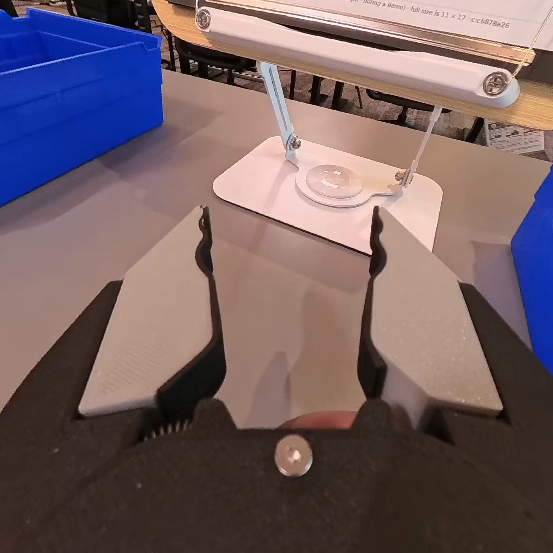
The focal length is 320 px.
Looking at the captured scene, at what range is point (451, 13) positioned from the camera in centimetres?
15.7

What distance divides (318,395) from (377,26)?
226 mm

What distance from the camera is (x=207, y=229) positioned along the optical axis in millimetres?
126

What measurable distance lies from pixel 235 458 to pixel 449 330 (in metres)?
0.06

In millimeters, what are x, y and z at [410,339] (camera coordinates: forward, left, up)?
(74, -31, -14)

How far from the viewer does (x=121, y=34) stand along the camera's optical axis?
35.8 centimetres

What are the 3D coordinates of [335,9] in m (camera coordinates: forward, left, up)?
(0.179, -0.037, 0.170)

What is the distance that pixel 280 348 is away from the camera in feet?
0.71

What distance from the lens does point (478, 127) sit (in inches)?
79.98

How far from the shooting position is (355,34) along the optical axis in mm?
178

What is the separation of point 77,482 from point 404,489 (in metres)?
0.05

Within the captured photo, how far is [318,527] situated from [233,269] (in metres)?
0.22

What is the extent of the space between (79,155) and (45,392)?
1.119 feet

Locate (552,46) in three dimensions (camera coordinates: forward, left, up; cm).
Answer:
(14.7, -14.6, 12.2)

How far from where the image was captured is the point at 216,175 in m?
0.34

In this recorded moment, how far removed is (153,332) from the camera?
0.256 feet

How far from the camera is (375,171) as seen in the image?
36.2cm
